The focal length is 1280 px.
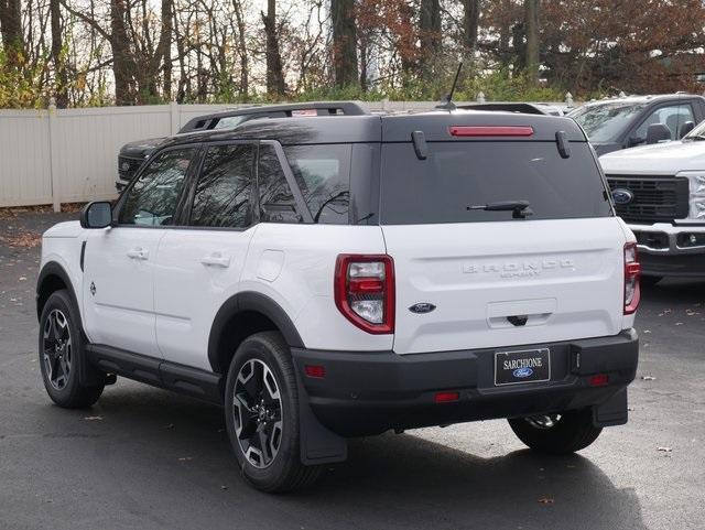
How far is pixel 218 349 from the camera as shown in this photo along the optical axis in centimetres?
684

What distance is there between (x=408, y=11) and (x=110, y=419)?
34.6 metres

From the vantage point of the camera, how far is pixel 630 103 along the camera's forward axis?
17.5 metres

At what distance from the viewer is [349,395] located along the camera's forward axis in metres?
5.96

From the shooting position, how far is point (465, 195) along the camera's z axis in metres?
6.28

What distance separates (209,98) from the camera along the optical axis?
101 feet

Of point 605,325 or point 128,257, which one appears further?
point 128,257

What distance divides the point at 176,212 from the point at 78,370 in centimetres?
152

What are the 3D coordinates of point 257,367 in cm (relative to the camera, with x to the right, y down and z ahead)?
(-48, 52, 652)

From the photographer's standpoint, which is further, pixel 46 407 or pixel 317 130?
pixel 46 407

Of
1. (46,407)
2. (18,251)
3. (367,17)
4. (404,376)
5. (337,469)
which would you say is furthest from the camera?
(367,17)

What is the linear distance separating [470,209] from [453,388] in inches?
34.9

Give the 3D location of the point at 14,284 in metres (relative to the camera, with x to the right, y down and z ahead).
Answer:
(-4.17, 0.25, 15.84)

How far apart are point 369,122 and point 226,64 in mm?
25358

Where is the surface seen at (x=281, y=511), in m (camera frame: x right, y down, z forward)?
(-0.34, 1.19, 6.21)

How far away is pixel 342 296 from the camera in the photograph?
5.91m

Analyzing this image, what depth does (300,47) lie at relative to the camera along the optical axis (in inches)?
1484

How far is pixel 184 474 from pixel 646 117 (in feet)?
37.7

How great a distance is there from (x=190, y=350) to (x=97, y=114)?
19580 millimetres

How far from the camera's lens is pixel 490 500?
6.45 m

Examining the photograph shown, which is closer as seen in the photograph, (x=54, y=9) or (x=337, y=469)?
(x=337, y=469)

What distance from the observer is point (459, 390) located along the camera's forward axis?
6.03 m

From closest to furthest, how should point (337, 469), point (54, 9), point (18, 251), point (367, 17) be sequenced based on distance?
point (337, 469), point (18, 251), point (54, 9), point (367, 17)
